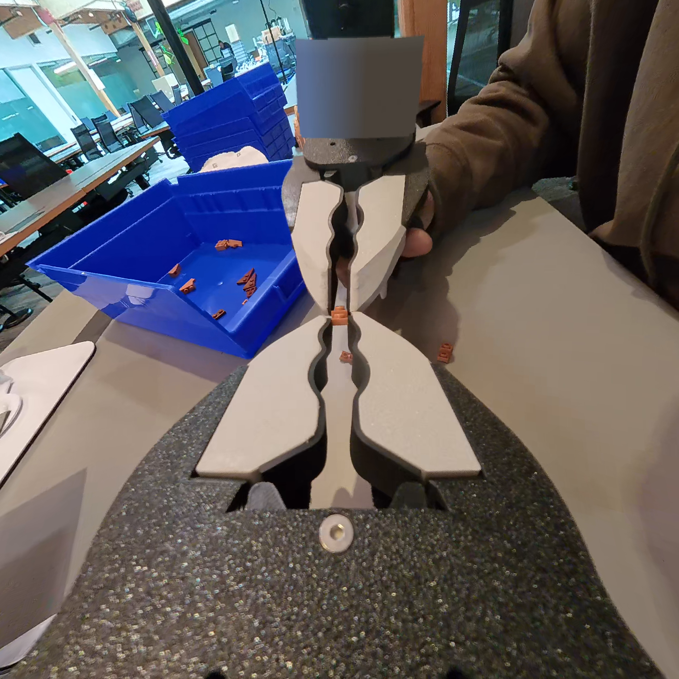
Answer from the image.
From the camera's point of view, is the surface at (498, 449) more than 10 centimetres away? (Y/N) N.
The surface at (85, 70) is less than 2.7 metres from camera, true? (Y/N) N.
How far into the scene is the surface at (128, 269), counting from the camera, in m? 0.399
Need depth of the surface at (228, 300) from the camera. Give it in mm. 351
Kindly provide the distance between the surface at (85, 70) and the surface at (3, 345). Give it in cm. 570.3
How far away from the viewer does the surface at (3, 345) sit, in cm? 232.5
